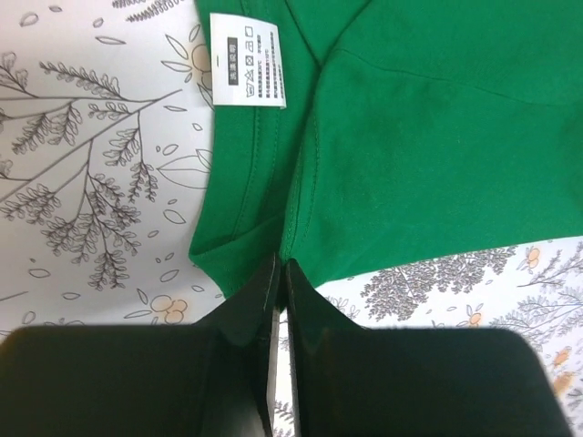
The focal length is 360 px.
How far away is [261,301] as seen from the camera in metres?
0.094

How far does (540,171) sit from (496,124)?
0.213 ft

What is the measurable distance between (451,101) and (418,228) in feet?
0.211

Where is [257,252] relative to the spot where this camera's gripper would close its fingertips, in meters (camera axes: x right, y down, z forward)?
(-0.010, -0.005, 0.007)

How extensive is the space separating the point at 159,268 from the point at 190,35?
0.314ft

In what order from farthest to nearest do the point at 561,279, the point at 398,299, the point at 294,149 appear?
the point at 561,279, the point at 398,299, the point at 294,149

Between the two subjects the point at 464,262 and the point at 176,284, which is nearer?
the point at 176,284

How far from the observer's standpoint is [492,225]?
8.24 inches

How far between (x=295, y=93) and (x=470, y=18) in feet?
0.288

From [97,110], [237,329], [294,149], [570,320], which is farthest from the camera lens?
[570,320]

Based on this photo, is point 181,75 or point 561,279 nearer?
point 181,75

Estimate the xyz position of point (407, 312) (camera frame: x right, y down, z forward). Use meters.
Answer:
(0.077, 0.057, 0.222)

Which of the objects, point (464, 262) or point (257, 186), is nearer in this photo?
point (257, 186)

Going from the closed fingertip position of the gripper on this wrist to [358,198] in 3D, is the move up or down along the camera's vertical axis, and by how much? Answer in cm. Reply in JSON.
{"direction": "up", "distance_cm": 2.8}

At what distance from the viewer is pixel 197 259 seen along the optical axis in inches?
6.03

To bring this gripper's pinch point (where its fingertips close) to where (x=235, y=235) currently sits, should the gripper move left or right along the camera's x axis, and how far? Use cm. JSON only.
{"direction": "left", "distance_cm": 2.0}

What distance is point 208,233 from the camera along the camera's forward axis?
0.510ft

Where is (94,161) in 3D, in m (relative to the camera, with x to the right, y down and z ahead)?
(-0.072, -0.023, 0.135)

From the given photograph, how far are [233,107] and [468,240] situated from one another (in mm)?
154

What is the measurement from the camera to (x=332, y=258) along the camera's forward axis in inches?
6.24

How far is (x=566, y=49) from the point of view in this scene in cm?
17.1

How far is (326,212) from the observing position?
0.148 metres

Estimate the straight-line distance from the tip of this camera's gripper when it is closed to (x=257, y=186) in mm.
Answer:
35

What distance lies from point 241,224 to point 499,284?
0.195 m

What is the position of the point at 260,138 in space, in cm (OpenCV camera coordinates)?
(-1.0, -3.4, 14.6)

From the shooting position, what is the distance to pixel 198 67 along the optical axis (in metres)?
0.137

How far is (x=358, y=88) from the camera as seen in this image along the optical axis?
0.487 feet
